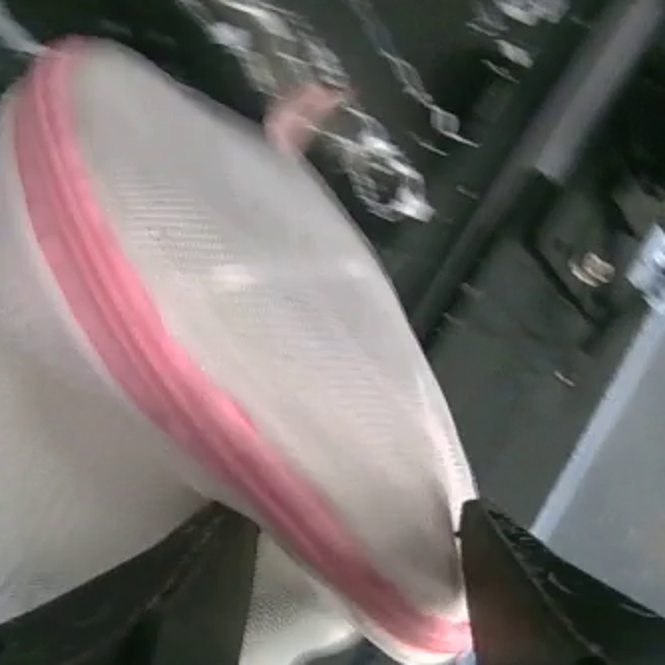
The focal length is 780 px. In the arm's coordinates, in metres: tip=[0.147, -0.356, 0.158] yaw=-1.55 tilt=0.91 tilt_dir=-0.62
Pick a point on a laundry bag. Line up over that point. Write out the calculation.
Laundry bag: at (118, 321)
Going straight down, the gripper lands at: (353, 510)
Error right in the picture ≈ -0.041 m
Error up in the picture ≈ 0.037 m
Picture right, in the arm's axes = (cos(yaw), sin(yaw)) = (cos(-1.55), sin(-1.55)) = (0.021, -1.000)
Picture up, in the arm's axes = (-sin(yaw), cos(yaw)) = (1.000, 0.021)
Move = error right × picture right + error up × picture up = -0.041 × (0.021, -1.000) + 0.037 × (1.000, 0.021) = (0.036, 0.042) m
Target = tip + move = (0.147, -0.356) + (0.036, 0.042) = (0.183, -0.314) m
Length of the move = √(0.036² + 0.042²) = 0.055 m
Lined up before moving (within 0.02 m)? 0.055 ≥ 0.02, so no
